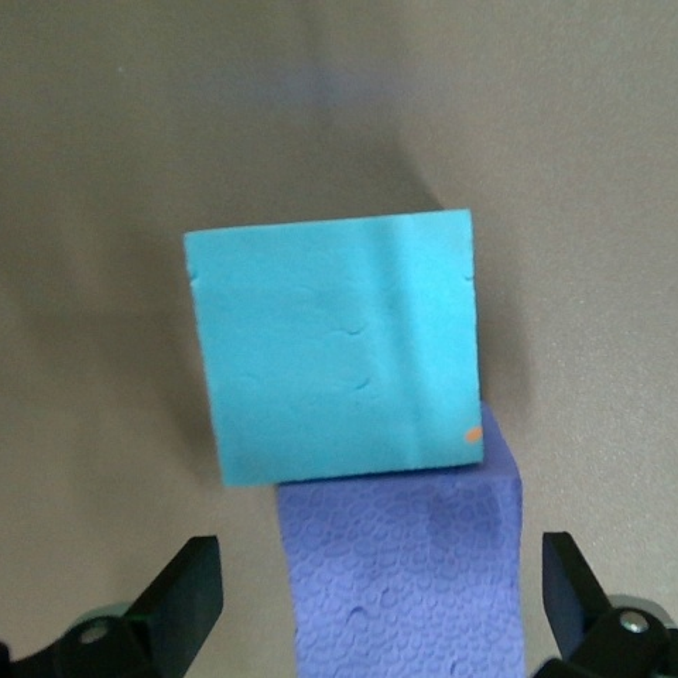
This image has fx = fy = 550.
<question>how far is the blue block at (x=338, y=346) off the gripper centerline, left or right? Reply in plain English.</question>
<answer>The lateral move that lines the hand up with the blue block at (x=338, y=346) is 7 mm left.</answer>
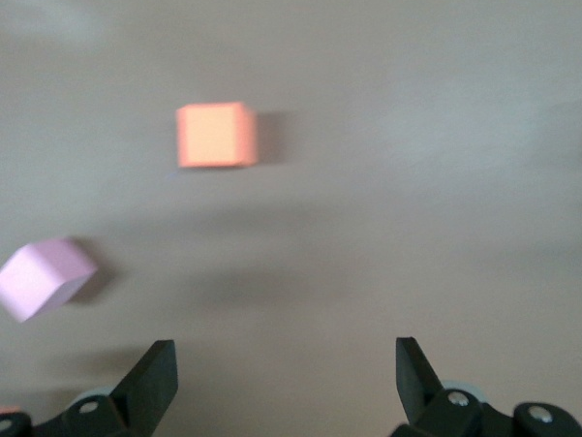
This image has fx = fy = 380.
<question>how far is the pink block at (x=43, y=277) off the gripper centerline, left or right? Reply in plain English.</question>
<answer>The lateral move that lines the hand up with the pink block at (x=43, y=277) is 282 mm left.</answer>
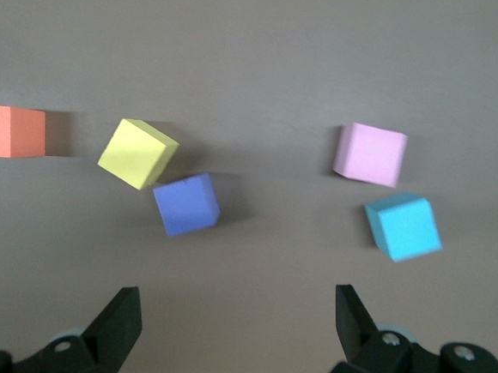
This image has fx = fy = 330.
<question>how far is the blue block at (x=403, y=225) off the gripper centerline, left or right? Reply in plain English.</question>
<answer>The lateral move that lines the hand up with the blue block at (x=403, y=225) is 180 mm right.</answer>
